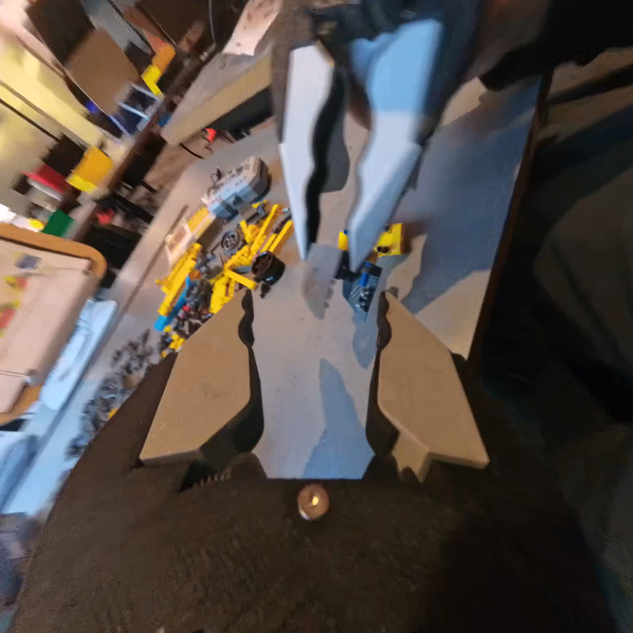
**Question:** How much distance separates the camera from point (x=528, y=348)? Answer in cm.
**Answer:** Roughly 35.1 cm.

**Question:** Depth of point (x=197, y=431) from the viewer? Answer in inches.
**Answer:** It's roughly 2.6 in from the lens.

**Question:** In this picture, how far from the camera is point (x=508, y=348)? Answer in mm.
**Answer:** Roughly 375 mm from the viewpoint.

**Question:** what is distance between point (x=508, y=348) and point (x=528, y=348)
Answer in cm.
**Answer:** About 2.6 cm apart.

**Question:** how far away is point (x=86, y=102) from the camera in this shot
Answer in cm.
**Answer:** 431.0 cm.

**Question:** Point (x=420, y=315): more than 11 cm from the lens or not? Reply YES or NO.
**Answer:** YES

